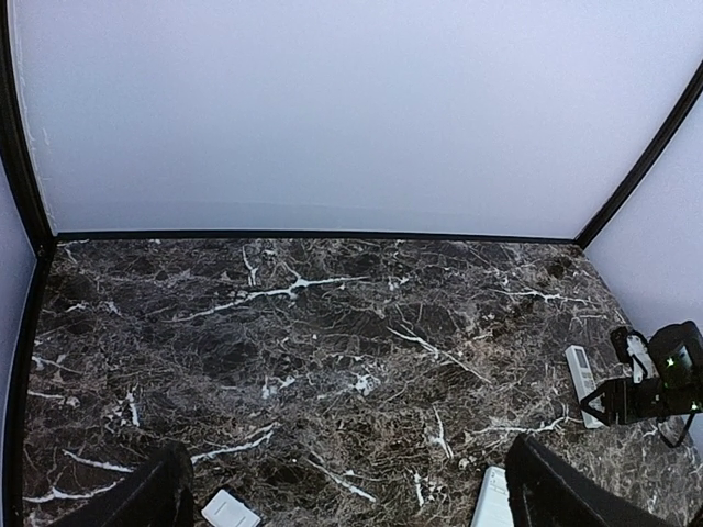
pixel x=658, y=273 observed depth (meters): 0.693
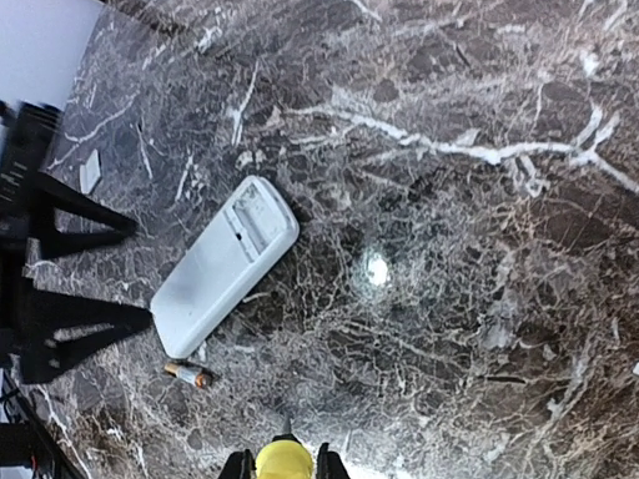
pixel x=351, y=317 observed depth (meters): 0.219
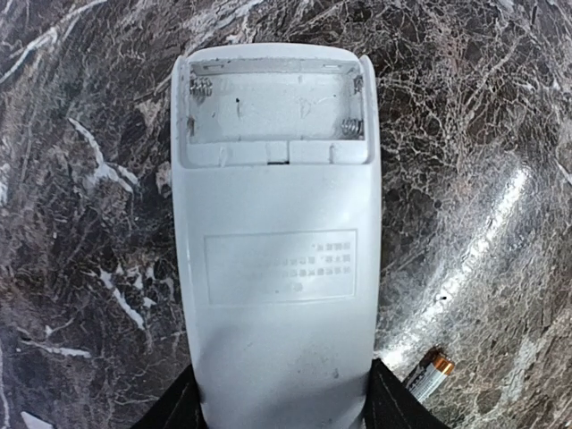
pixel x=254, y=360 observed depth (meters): 0.076
